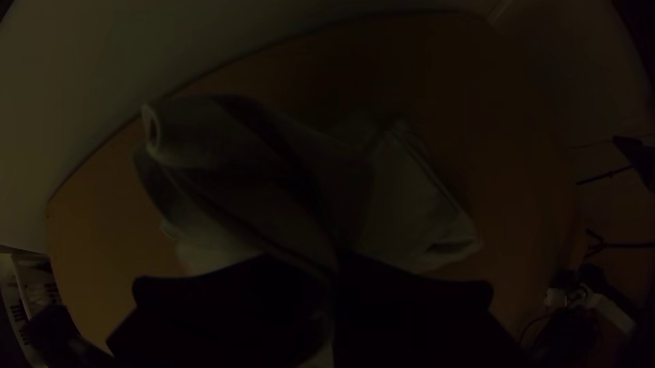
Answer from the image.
- Any idea how far the t-shirt @ <409, 197> is from pixel <163, 19>? Give it in m.
= 0.370
- Now find how far pixel <255, 9> is from pixel <273, 43>. Give it in m.
= 0.081
- Which has more distance from the camera: the t-shirt @ <409, 197> or pixel <366, 112>?
= pixel <366, 112>
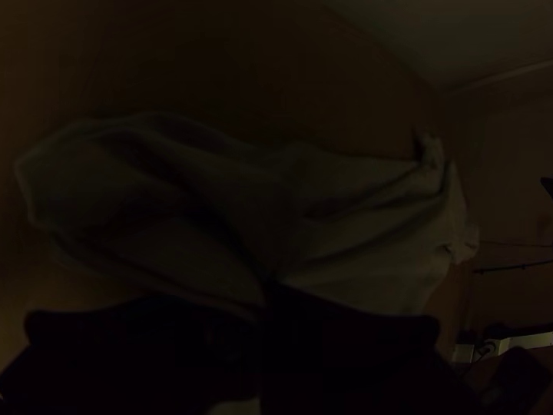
- Any idea how far pixel <411, 104> is from pixel <93, 66>? Give it in m.
= 0.400
- Now find how far pixel <170, 116> is from pixel <236, 25>. Give it in m.
= 0.099
- Which has more distance from the camera: pixel <348, 43> or pixel <355, 177>?
= pixel <348, 43>
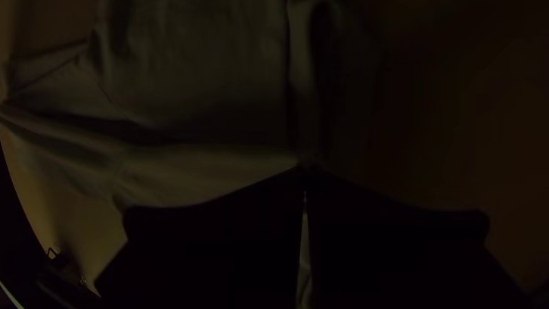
- Any idea how far pixel <166, 43> is from the t-shirt @ <202, 60>? Give it in m.
= 0.037
- Now find how far pixel <299, 62> is from pixel <445, 110>. Give it in m.
= 0.105
- Which has more distance from the camera: pixel <451, 204> or pixel <445, 110>?
= pixel <451, 204>
